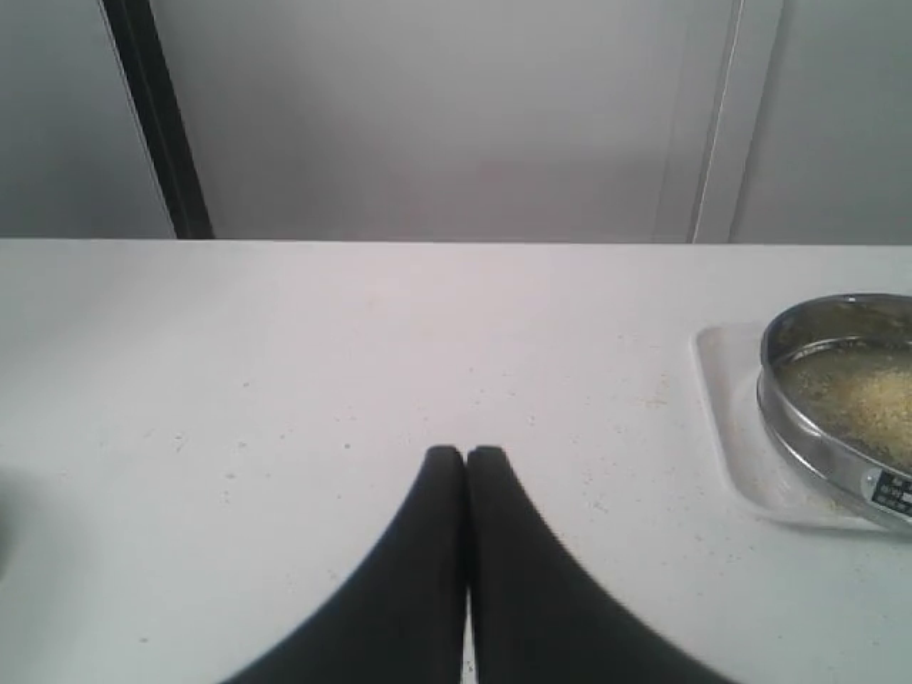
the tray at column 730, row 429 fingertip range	42.5 centimeters
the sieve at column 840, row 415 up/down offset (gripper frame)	down 16.3 centimeters
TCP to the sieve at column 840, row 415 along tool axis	32.2 centimeters
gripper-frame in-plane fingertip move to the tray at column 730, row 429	right 19.2 centimeters / down 18.0 centimeters
